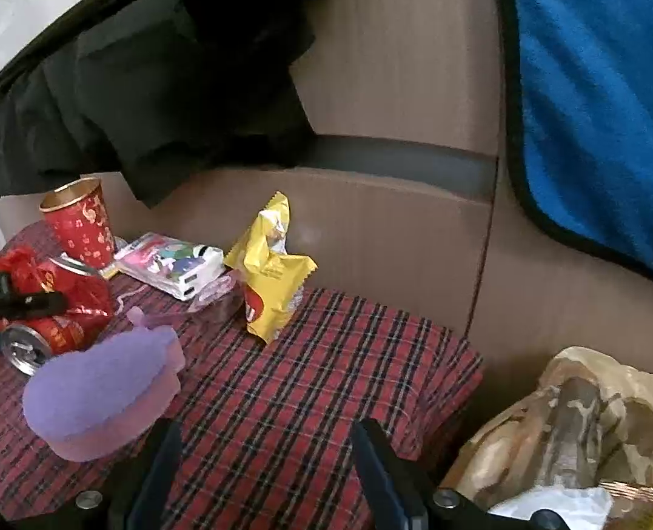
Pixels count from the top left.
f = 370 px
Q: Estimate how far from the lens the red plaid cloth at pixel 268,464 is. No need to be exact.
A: In camera coordinates, the red plaid cloth at pixel 268,464 has a depth of 7 in.
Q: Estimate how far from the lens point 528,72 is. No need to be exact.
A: In camera coordinates, point 528,72 has a depth of 6 in.
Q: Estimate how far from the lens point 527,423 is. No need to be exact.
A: In camera coordinates, point 527,423 has a depth of 7 in.
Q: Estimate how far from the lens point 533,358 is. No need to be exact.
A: In camera coordinates, point 533,358 has a depth of 9 in.
